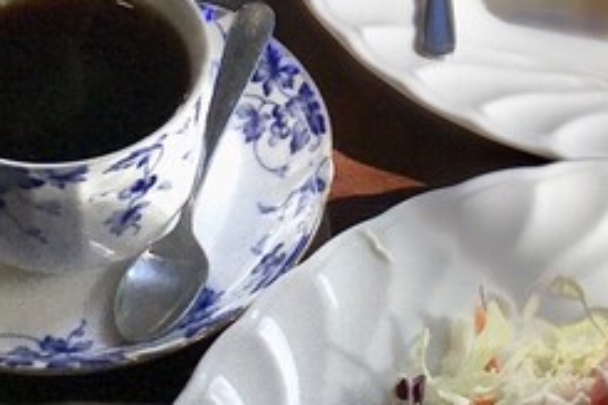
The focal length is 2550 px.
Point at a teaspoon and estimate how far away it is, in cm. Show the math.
Position in the image: (179, 244)
Edge pixels: (140, 339), (259, 6)
Size in pixels = sqrt((259 - 140)^2 + (339 - 6)^2) = 354 px
True size ≈ 9.5 cm
Depth = focal length * true size / size in pixels = 2550 * 9.5 / 354 = 68.4 cm
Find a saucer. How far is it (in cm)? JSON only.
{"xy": [65, 306], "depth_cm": 67.7}
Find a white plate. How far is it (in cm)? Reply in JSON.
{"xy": [572, 16], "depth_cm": 78.6}
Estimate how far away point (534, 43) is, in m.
0.774
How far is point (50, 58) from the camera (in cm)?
68.7
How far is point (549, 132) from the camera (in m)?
0.732
